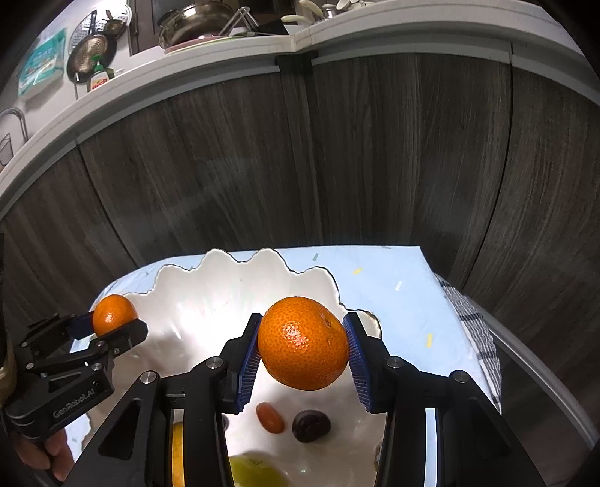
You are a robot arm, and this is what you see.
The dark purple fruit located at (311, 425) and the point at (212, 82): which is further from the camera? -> Looks like the point at (212, 82).
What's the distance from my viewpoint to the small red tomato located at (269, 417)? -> Depth: 14.9 centimeters.
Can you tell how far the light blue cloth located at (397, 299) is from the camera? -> 23.8 centimeters from the camera.
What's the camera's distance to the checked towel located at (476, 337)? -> About 18.2 centimeters.
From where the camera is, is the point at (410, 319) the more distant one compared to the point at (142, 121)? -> no
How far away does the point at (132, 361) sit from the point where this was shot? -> 18.1 centimeters.
